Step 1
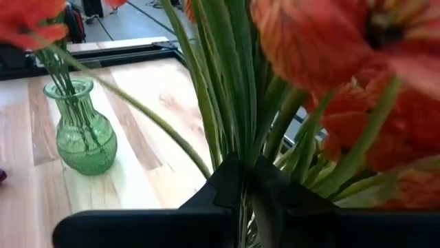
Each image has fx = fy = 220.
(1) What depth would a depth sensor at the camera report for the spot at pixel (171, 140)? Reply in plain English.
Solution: Roughly 39.9 centimetres from the viewpoint.
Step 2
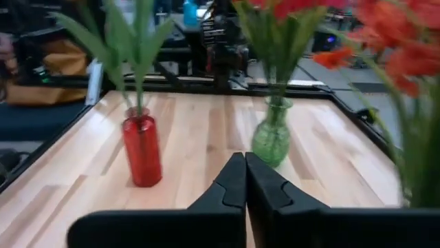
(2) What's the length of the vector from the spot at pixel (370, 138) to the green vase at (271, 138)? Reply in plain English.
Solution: Around 32.6 centimetres, point to point.
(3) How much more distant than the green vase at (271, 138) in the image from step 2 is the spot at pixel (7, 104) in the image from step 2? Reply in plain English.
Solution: Around 72.4 centimetres deeper.
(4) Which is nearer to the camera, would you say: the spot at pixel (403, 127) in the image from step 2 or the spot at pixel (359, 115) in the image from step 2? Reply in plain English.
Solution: It looks like the spot at pixel (403, 127) in the image from step 2 is nearer.
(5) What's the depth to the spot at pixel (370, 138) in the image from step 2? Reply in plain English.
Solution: About 55.7 centimetres.
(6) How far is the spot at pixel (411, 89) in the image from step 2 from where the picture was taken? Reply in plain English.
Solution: It's 14.2 centimetres away.
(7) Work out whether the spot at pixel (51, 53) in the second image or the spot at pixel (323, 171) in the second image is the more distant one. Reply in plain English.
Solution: The spot at pixel (51, 53) in the second image is further.
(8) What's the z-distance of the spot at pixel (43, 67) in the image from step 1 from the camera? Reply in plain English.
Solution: About 49.7 centimetres.
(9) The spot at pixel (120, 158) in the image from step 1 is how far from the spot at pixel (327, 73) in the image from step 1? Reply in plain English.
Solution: The distance is about 35.0 centimetres.
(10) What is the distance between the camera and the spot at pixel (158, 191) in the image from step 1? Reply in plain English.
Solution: About 31.5 centimetres.
